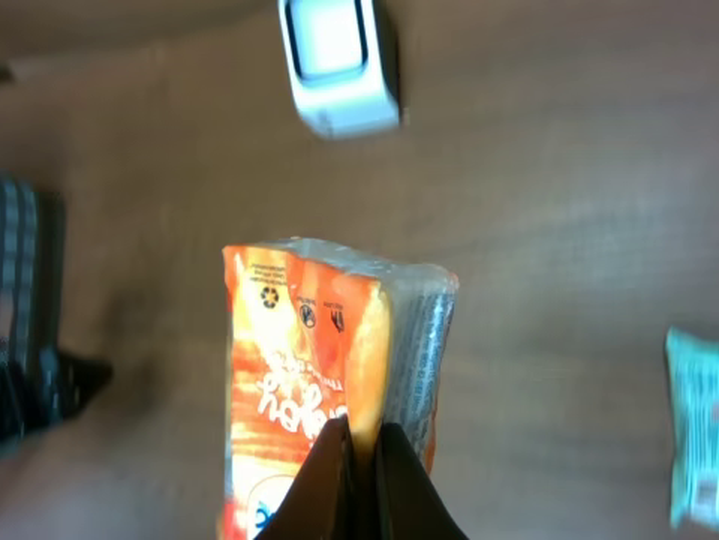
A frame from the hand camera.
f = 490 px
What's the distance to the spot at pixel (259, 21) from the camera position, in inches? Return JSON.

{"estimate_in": 21.5}

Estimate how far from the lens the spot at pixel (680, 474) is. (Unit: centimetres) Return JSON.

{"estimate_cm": 33.0}

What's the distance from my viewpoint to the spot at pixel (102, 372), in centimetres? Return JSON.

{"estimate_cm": 48.8}

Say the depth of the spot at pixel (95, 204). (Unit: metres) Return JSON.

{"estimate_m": 0.644}

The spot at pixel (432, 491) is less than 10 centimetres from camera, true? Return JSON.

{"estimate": true}

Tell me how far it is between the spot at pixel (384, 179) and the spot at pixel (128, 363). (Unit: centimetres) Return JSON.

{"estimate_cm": 38.7}

